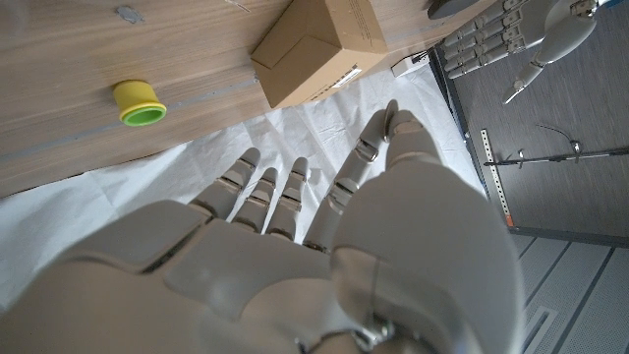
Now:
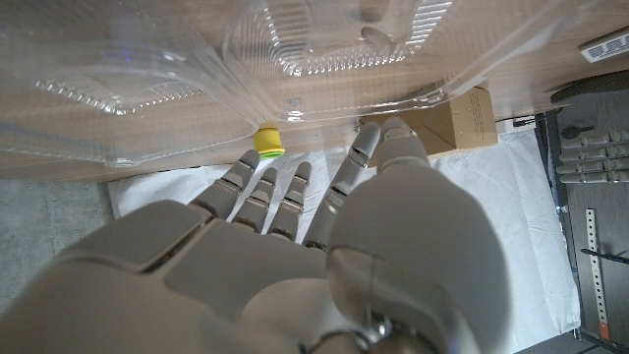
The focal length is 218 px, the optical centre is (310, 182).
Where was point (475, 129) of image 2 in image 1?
[360, 32]
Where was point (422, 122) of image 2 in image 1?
[305, 31]
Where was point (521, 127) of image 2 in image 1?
[418, 63]
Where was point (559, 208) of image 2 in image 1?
[464, 135]
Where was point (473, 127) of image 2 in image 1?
[357, 30]
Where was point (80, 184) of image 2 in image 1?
out of view
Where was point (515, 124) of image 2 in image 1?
[413, 61]
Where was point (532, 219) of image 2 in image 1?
[443, 144]
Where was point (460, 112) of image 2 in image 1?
[339, 11]
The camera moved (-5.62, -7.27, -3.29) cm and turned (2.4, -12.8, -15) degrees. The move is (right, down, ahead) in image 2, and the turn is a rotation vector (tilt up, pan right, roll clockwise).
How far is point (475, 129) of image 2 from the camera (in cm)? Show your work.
Match in image 1: (360, 32)
Lens distortion: small, but non-square pixels can throw off triangulation
Estimated depth: about 30.1 cm
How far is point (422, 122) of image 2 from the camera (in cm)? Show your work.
Match in image 1: (305, 31)
Lens distortion: small, but non-square pixels can throw off triangulation
Estimated depth: about 30.1 cm
